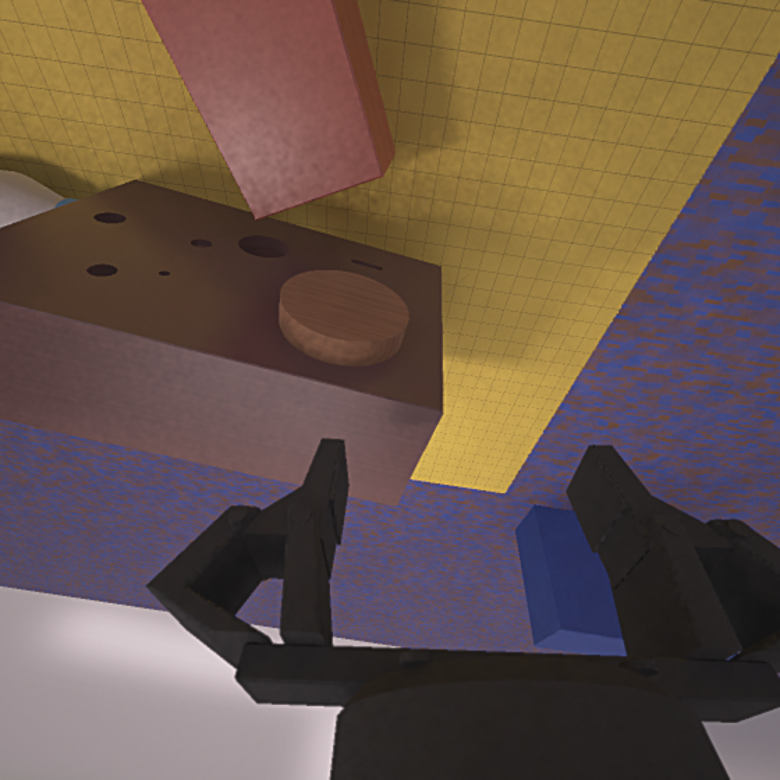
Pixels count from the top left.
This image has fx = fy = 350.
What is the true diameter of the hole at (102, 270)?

~10 mm

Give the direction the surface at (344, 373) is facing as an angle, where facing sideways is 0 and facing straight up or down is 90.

~0°

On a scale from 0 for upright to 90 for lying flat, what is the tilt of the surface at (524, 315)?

~90°

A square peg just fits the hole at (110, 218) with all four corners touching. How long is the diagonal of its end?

~13 mm

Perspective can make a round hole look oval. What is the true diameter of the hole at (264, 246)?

~26 mm

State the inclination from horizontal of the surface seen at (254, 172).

~0°

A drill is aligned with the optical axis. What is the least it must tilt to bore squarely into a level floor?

~43°

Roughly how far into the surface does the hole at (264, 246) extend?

~7 mm

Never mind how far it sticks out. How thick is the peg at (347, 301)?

~53 mm

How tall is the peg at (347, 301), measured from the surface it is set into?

~12 mm

